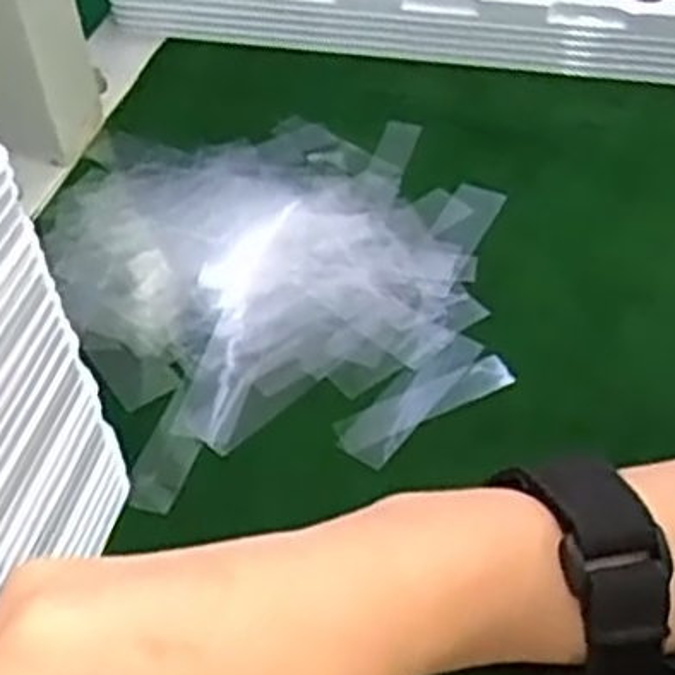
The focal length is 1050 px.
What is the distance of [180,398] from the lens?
36.9 cm

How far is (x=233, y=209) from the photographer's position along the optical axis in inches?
16.95

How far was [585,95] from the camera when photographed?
484mm

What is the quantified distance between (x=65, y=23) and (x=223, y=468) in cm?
20.7

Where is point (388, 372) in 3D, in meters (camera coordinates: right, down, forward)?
(0.018, 0.012, 0.372)

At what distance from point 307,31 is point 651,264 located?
0.214m

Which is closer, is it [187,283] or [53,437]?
[53,437]

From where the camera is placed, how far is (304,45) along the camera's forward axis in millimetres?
513

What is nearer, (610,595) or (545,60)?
(610,595)

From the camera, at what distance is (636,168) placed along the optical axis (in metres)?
0.436

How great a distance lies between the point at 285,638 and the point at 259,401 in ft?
0.517

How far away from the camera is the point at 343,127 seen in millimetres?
473

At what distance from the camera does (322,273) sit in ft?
1.324

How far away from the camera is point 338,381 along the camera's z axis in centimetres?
37.0

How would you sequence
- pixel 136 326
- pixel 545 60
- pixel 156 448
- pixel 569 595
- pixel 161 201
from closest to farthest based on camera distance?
pixel 569 595
pixel 156 448
pixel 136 326
pixel 161 201
pixel 545 60

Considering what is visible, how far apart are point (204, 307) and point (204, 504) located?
85 mm

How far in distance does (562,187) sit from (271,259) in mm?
127

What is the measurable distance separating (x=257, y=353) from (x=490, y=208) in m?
0.118

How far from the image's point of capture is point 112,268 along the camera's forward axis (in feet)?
1.358

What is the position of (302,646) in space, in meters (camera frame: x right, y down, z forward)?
(-0.007, 0.061, 0.213)

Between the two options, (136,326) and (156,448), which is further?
(136,326)

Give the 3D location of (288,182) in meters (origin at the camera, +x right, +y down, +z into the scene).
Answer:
(-0.021, -0.066, 0.442)

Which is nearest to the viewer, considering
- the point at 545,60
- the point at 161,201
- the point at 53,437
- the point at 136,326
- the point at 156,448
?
the point at 53,437
